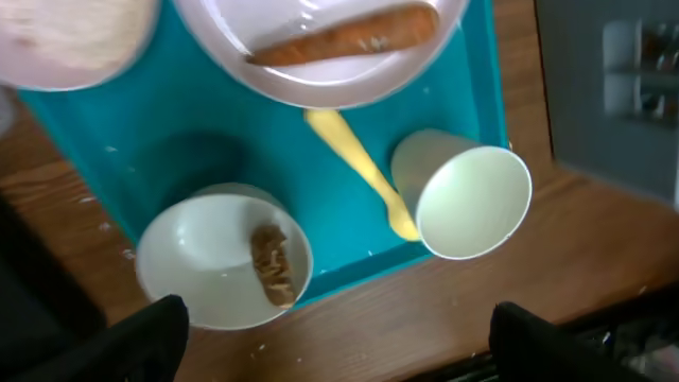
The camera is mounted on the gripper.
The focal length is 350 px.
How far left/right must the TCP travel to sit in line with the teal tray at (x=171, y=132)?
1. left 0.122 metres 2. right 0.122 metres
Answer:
1. left 0.122 metres
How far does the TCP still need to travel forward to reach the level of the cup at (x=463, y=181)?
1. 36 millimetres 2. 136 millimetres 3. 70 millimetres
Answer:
2. 136 millimetres
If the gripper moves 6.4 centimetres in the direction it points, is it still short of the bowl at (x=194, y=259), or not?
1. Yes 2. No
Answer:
1. Yes
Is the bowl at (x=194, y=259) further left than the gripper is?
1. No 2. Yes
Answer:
2. Yes
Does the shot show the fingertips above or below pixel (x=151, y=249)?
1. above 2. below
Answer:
2. below
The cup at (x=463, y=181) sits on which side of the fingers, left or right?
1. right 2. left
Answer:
1. right
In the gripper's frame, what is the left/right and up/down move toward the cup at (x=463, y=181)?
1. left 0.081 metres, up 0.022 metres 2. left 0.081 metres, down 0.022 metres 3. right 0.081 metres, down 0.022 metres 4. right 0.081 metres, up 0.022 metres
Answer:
3. right 0.081 metres, down 0.022 metres
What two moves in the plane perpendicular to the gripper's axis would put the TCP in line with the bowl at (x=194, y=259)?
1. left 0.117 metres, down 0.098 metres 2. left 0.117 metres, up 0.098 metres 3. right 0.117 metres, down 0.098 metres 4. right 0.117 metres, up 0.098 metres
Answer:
1. left 0.117 metres, down 0.098 metres
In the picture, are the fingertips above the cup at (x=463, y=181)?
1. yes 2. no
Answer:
2. no
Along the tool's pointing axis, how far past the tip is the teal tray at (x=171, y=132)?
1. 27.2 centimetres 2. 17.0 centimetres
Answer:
2. 17.0 centimetres
